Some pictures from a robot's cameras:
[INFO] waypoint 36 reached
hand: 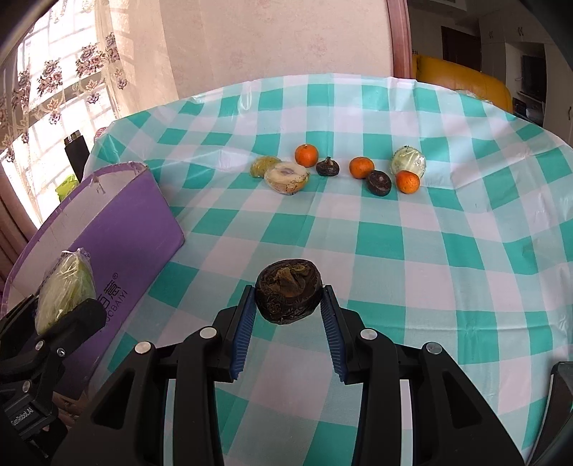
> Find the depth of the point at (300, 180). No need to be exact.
The camera is 12 in from the point at (300, 180).
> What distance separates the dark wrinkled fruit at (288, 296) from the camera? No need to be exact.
I'd say 4 in.
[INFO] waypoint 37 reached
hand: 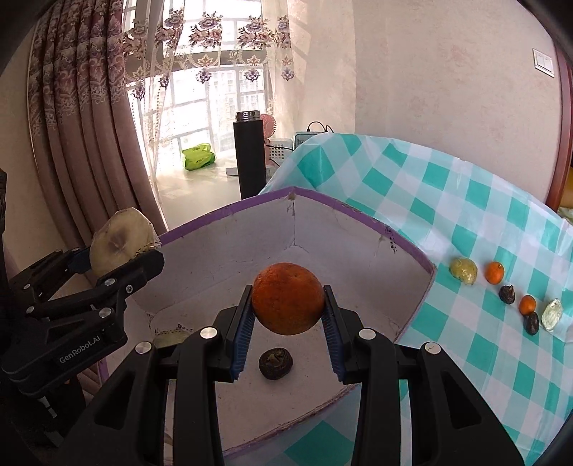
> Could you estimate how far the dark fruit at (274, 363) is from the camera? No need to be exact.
8 in.
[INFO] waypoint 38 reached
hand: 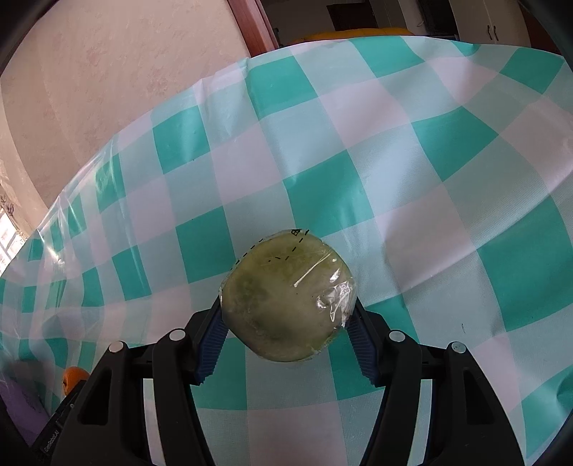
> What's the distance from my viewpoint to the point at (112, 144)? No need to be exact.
The depth is 7 in.
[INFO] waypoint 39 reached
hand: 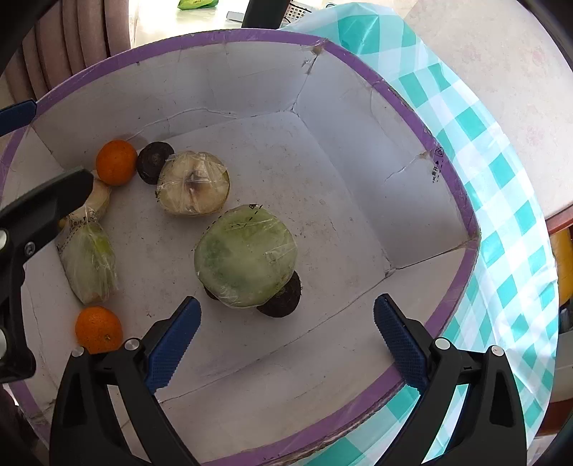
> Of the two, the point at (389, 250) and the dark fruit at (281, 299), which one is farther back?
I think the point at (389, 250).
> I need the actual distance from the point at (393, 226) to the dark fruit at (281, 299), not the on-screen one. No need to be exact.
I get 5 in.
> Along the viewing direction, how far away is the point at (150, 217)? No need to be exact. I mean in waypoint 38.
8 in or so.
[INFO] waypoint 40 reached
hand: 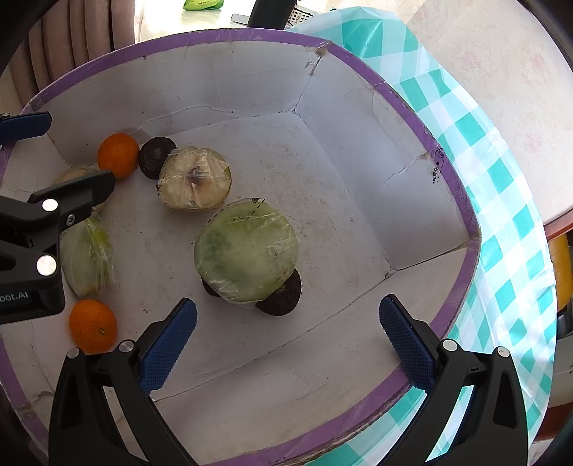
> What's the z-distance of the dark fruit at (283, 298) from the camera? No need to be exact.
I'd estimate 6 in.
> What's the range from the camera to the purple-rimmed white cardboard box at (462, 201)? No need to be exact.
Close to 5 in.
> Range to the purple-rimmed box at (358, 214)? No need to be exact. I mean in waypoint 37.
It's roughly 11 in from the lens.
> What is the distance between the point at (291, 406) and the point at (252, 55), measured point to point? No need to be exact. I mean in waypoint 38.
About 24 in, straight-line.
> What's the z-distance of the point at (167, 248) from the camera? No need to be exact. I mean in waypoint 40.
Its depth is about 7 in.
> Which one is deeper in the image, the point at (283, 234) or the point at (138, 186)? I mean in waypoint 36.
The point at (283, 234), it's more distant.
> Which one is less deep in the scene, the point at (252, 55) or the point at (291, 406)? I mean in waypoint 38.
The closer one is the point at (291, 406).
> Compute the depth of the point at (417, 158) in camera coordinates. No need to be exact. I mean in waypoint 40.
Maybe 7 in.
